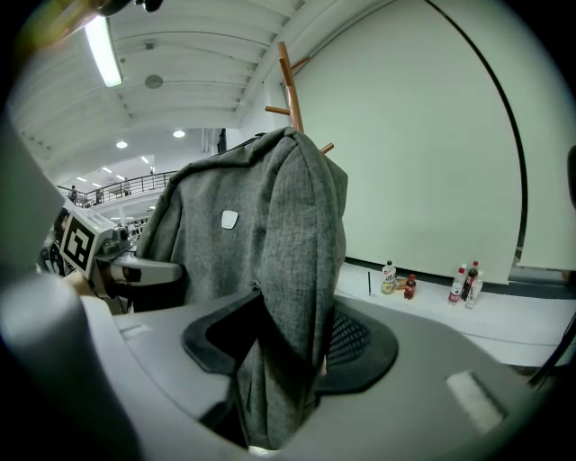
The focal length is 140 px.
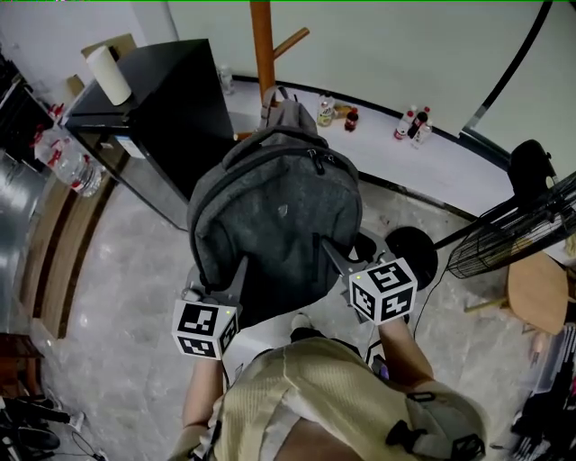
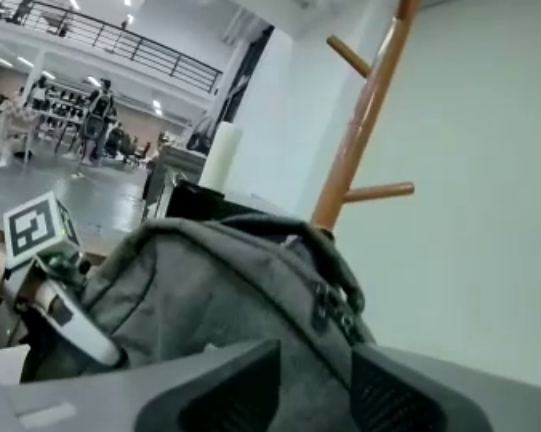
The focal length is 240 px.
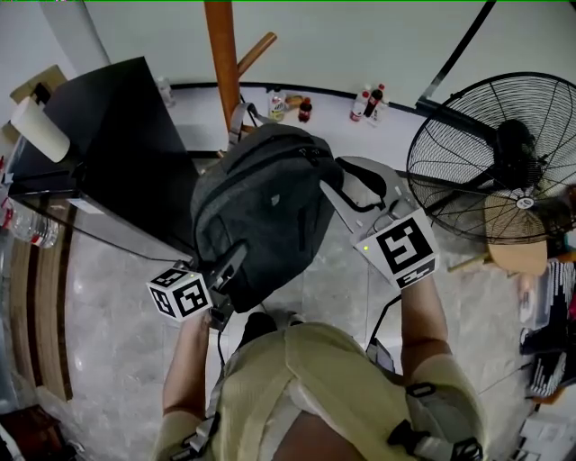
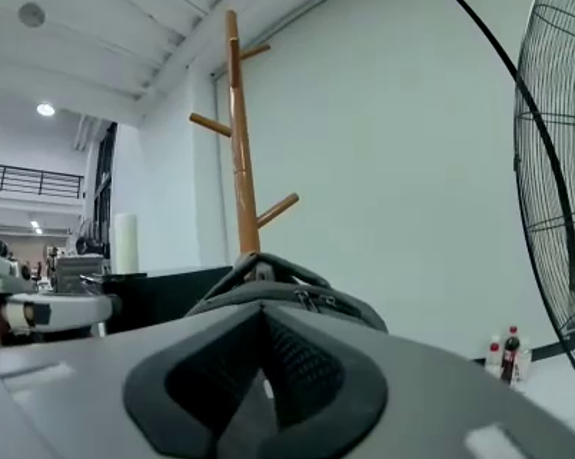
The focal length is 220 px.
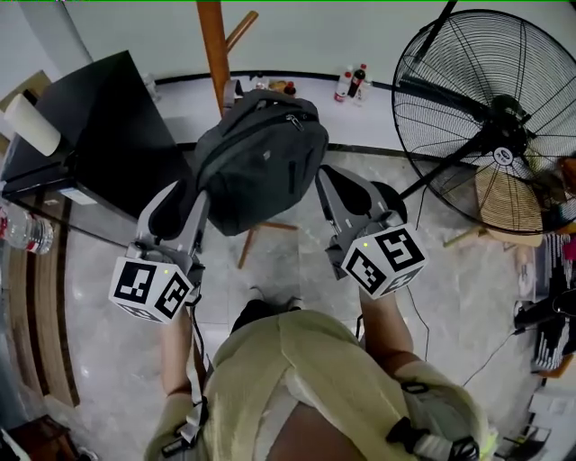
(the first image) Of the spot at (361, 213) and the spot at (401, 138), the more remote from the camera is the spot at (361, 213).
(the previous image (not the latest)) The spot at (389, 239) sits 35 inches from the camera.
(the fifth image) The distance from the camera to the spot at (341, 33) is 37 inches.
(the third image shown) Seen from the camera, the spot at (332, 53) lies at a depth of 57 inches.
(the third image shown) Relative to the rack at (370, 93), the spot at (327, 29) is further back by 53 inches.
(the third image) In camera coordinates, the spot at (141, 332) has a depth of 8 inches.
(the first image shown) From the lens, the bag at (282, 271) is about 4 inches away.
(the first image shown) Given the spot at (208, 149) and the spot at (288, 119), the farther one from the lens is the spot at (208, 149).
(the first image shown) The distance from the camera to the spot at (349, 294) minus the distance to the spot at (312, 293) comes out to 31 inches.
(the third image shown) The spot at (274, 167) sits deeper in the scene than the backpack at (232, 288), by 62 inches.
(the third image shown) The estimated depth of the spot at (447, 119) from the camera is 33 inches.
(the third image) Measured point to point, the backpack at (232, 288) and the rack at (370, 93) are 11 inches apart.
